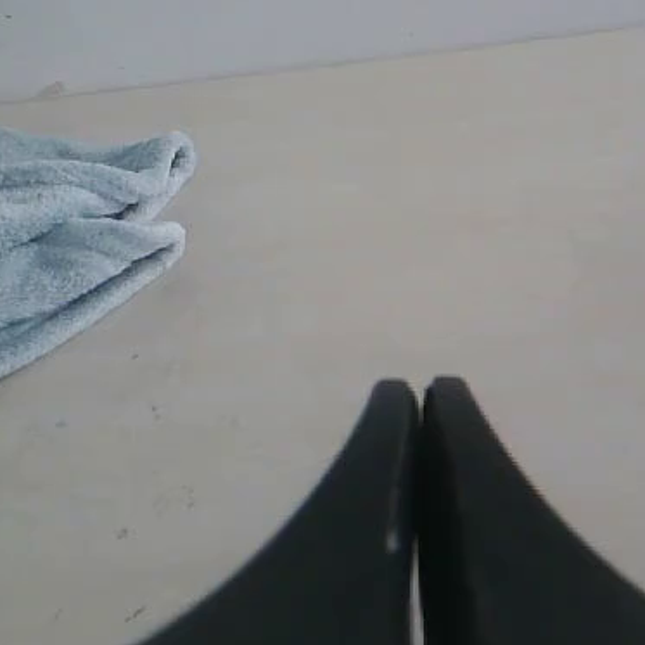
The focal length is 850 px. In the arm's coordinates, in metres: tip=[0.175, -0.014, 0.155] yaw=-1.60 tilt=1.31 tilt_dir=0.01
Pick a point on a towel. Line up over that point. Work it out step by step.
Towel: at (0, 282)
Where the gripper would land: below the picture
Error right in the picture ~ -0.239 m
Error up in the picture ~ 0.264 m
Picture right, in the arm's axes = (cos(yaw), sin(yaw)) = (cos(-1.60), sin(-1.60)) = (-0.029, -1.000)
Picture up, in the arm's axes = (-sin(yaw), cos(yaw)) = (1.000, -0.029)
Move = error right * picture right + error up * picture up = -0.239 * (-0.029, -1.000) + 0.264 * (1.000, -0.029) = (0.271, 0.231) m
Target = tip + move = (0.175, -0.014) + (0.271, 0.231) = (0.446, 0.217) m
Length of the move = sqrt(0.271**2 + 0.231**2) = 0.356 m
Lined up before the move (within 0.02 m)? 0.356 >= 0.02, so no
